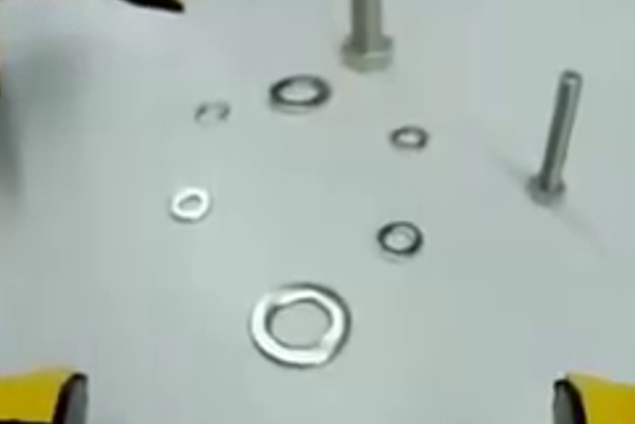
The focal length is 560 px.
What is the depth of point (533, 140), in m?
0.260
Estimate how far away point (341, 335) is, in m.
0.186
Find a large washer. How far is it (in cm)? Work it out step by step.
Pixel: (301, 322)
Endpoints: (251, 325), (349, 325)
Apparent size = 349 - 251 = 98 px
Actual size ≈ 3.5 cm
Depth = focal length · actual size / apparent size = 560 · 3.5 / 98 = 20.0 cm
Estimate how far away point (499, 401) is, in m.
0.156
